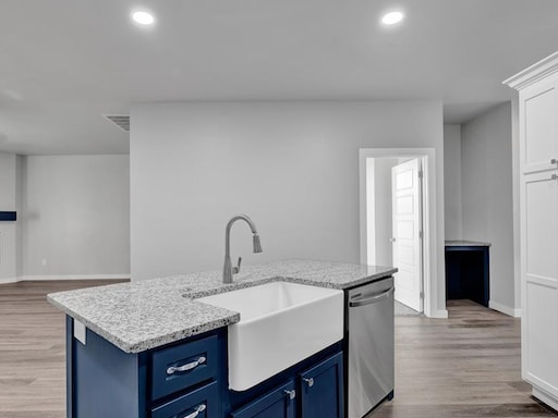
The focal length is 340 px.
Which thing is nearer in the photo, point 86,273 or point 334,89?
point 334,89

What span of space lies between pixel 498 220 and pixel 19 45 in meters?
5.48

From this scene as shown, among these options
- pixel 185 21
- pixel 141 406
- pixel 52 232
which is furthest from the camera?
pixel 52 232

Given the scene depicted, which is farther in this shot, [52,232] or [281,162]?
[52,232]

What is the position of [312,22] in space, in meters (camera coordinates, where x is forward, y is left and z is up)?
(2.47, -0.23, 1.35)

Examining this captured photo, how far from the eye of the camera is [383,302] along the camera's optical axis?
2130 millimetres

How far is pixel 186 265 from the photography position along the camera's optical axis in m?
4.03

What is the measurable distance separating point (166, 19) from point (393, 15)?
1.60 m

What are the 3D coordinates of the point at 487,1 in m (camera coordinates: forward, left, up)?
(2.32, -1.37, 1.36)

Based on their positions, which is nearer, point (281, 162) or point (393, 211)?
point (281, 162)

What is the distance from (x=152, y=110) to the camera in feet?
13.4

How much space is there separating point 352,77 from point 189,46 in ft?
5.41

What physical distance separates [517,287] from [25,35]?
557cm

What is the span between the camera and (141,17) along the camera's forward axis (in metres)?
2.33

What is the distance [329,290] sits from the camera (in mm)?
1855

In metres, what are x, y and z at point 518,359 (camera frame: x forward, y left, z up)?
(2.98, -2.05, -1.30)

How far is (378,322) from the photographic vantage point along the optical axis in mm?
2082

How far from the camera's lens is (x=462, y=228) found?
5250 millimetres

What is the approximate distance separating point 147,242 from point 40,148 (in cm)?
415

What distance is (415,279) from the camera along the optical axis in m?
4.29

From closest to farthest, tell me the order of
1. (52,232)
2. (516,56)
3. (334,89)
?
(516,56)
(334,89)
(52,232)

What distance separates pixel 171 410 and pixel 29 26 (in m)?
2.79

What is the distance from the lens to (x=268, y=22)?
245 centimetres
